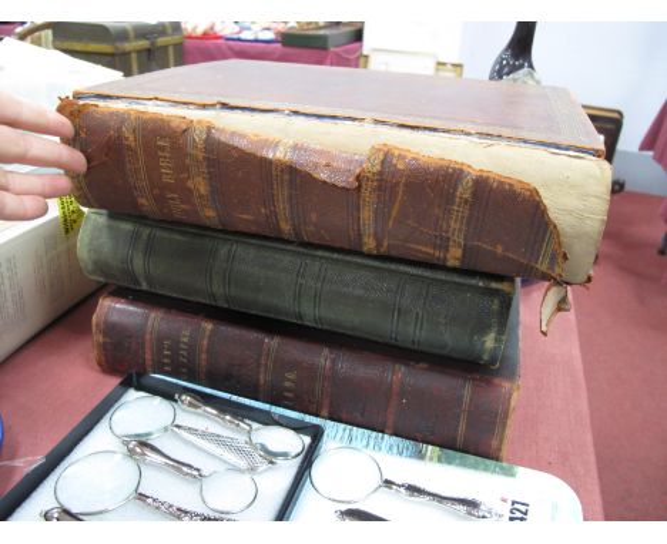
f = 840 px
Comparing how far the point at (106, 361) and the magnifying glass @ (369, 479) are from the camera, the farther is the point at (106, 361).
The green cloth book @ (305, 282) and the large leather-bound book @ (354, 163) sit about 9.4 centimeters from each other.
Seen from the camera, of the dark red leather book @ (312, 370) and the large leather-bound book @ (354, 163) the further one is the dark red leather book.
Of the green cloth book @ (305, 282) and the point at (583, 205), the camera is farther from the green cloth book @ (305, 282).
Along the camera's viewing axis, the point at (439, 449) is 52.9 centimeters out.
The estimated distance from the magnifying glass @ (369, 479) to the dark red leather book @ (312, 370) is 8.1 centimeters.
The estimated depth of the point at (230, 408) from the camera is 54.4 centimeters.
